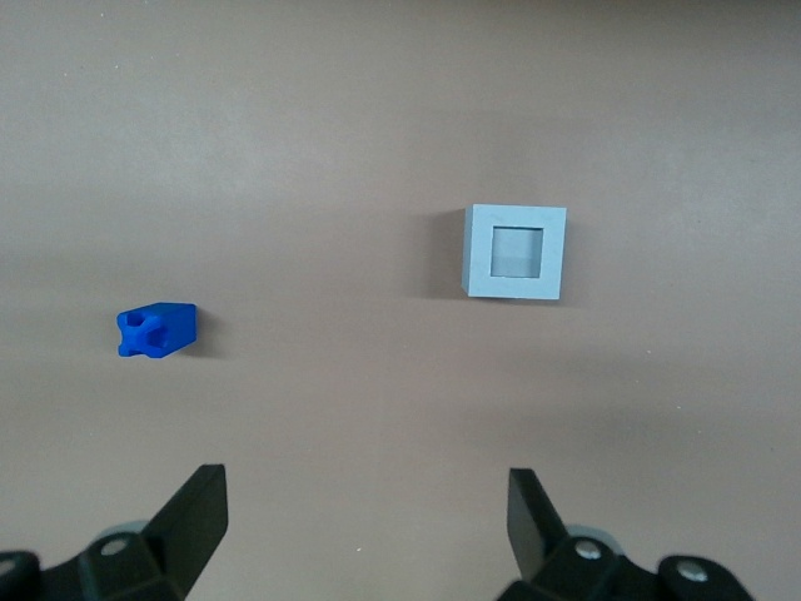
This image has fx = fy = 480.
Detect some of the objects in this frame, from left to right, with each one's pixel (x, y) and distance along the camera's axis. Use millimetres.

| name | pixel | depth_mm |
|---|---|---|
| blue plastic block | [158, 329] | 495 |
| blue plastic block | [510, 251] | 484 |

